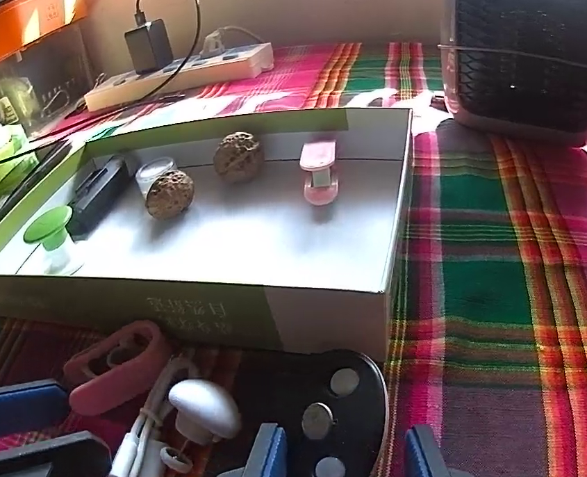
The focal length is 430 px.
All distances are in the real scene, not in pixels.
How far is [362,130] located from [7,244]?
0.757 ft

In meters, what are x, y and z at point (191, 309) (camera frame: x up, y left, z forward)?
(-0.025, 0.037, 0.151)

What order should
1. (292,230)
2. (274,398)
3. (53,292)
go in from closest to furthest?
1. (274,398)
2. (53,292)
3. (292,230)

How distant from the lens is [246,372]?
0.152 m

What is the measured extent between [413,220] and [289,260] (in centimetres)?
6.4

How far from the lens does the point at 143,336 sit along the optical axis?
0.161 metres

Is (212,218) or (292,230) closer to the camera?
(292,230)

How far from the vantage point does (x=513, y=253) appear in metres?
0.175

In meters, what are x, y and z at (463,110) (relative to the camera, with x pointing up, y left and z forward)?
(0.091, -0.110, 0.263)

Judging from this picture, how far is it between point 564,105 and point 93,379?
0.947 feet

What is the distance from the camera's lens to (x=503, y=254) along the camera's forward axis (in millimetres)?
175

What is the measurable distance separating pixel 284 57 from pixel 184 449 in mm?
492

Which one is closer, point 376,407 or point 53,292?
point 376,407

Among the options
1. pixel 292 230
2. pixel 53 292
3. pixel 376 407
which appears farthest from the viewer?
pixel 292 230

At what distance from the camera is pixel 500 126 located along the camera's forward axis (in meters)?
0.255

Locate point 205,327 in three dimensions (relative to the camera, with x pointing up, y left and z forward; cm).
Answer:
(-3.2, 3.3, 15.6)

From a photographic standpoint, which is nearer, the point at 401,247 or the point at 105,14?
the point at 401,247

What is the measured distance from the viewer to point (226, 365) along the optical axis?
15.7cm

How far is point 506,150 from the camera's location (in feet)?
0.813

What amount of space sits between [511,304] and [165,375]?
13.8cm

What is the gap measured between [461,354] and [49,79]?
696mm

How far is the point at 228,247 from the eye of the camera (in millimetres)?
211

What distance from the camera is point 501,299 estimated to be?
0.156 meters
